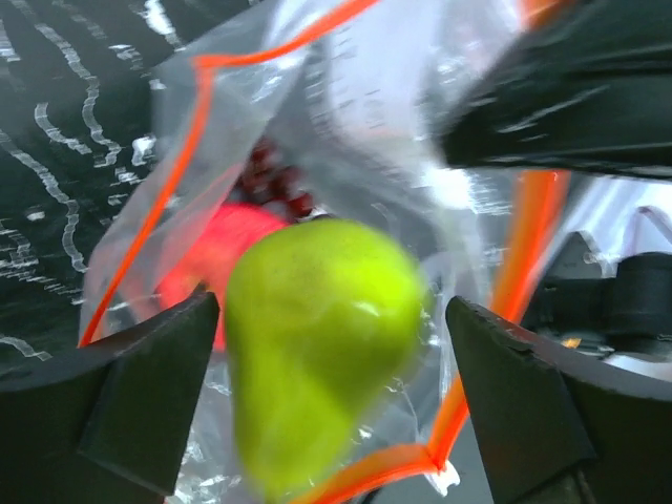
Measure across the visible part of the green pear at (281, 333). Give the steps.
Physical size ≈ 6.3 cm
Edges: (226, 294), (375, 400)
Size in pixels = √((375 - 226)² + (400 - 294)²) = 183 px
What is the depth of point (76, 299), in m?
0.265
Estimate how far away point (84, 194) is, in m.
0.273
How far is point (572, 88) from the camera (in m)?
0.092
